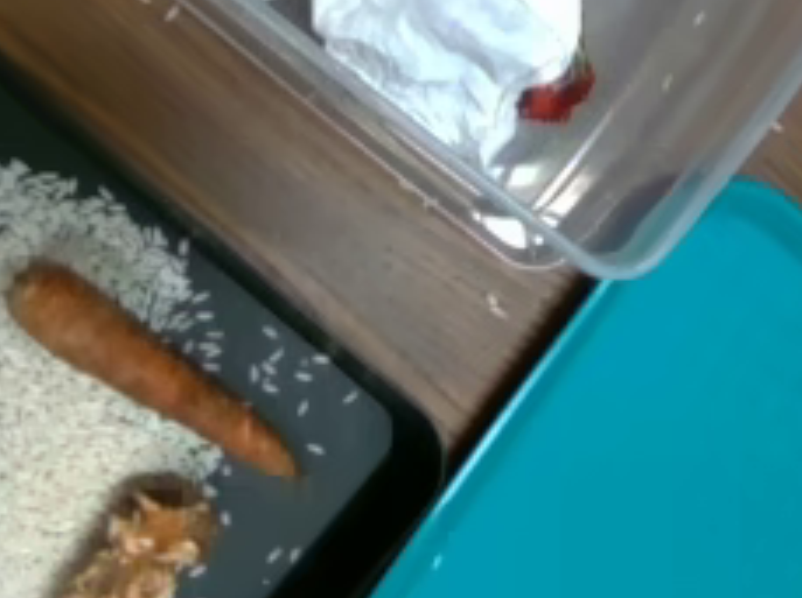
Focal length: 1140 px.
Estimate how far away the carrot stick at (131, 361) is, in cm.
40.7
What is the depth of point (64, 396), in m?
0.403
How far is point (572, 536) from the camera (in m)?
0.456
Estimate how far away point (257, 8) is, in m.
0.358
